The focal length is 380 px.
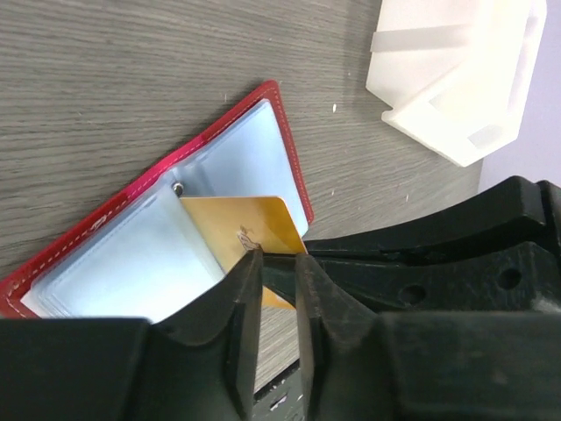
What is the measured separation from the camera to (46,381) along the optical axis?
1.20 inches

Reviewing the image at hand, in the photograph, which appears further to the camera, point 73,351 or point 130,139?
point 130,139

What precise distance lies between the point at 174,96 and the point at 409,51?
6.98 inches

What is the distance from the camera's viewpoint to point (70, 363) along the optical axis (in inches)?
1.24

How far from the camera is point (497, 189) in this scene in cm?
14.1

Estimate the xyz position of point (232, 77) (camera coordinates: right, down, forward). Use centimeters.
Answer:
(-2.4, -6.6, 18.9)

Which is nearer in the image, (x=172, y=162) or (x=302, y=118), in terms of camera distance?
(x=172, y=162)

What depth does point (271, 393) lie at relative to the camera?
0.905 ft

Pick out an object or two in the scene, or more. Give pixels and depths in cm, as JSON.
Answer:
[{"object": "open card holder", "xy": [88, 231], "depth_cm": 14.5}]

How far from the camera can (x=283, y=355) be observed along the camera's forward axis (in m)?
0.278

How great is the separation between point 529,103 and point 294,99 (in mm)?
599

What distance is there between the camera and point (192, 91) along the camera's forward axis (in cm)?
17.3

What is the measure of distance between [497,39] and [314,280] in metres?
0.327

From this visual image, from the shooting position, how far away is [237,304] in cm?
9.3

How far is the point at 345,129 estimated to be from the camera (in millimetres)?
284

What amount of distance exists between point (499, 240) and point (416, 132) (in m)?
0.188

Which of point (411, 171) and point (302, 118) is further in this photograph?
point (411, 171)

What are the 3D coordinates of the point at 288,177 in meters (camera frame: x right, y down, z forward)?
(0.005, -0.019, 0.224)
